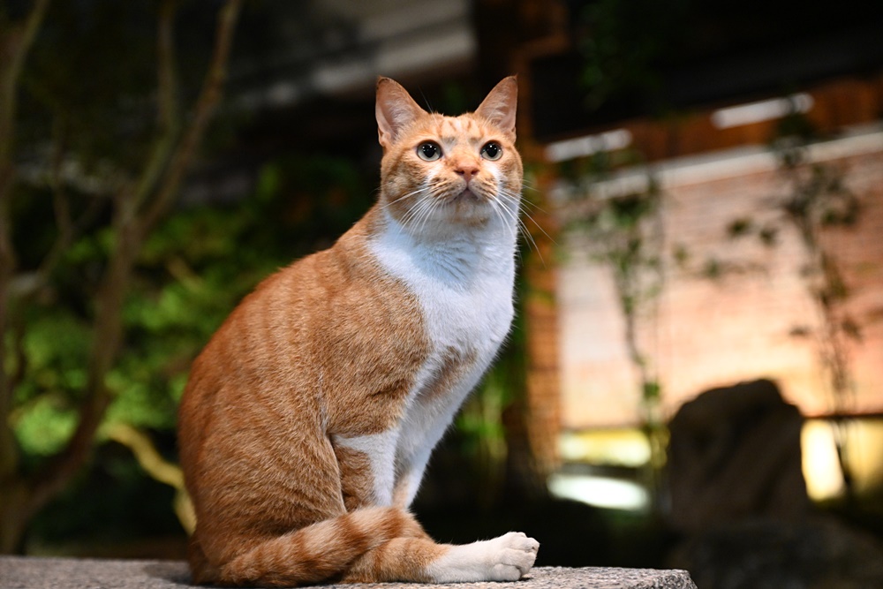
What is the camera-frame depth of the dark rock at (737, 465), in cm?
184.7
